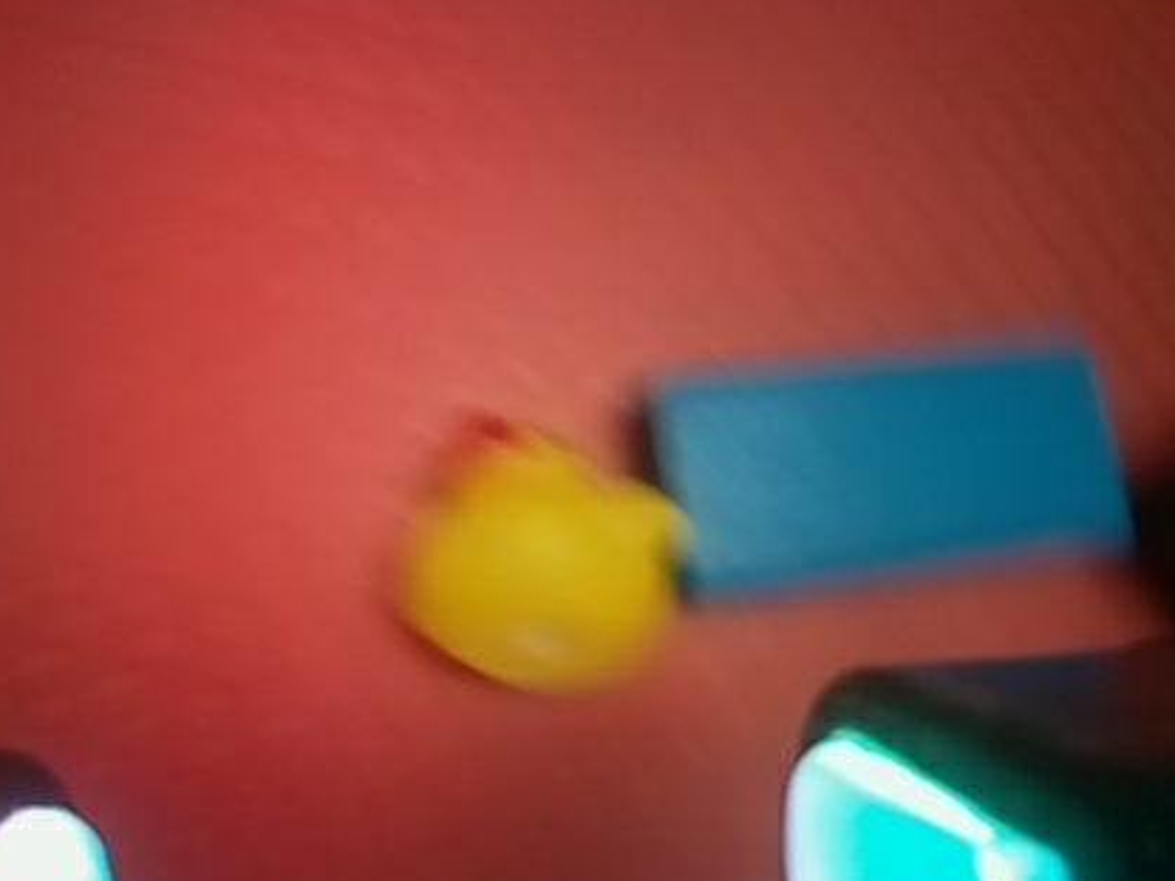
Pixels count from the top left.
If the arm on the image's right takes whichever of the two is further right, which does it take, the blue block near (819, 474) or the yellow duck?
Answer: The blue block.
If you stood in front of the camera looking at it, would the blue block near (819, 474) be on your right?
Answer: No.
